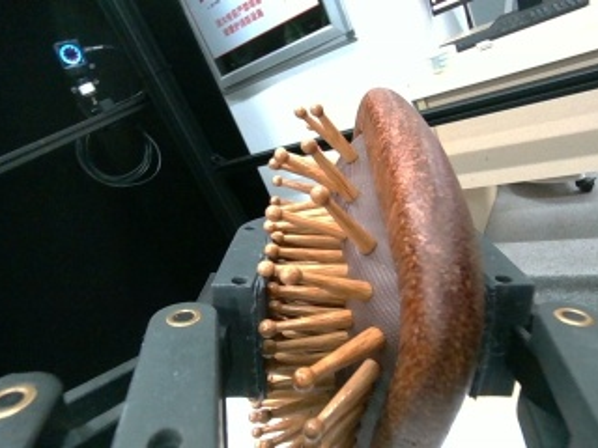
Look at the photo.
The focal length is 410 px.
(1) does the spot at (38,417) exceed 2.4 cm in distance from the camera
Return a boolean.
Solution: true
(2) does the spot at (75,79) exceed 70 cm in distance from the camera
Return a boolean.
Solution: true
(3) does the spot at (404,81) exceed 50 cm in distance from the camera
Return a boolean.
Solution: true
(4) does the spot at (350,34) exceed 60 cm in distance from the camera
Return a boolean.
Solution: true
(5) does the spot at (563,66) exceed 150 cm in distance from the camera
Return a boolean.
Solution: false
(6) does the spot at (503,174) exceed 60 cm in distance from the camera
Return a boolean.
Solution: true
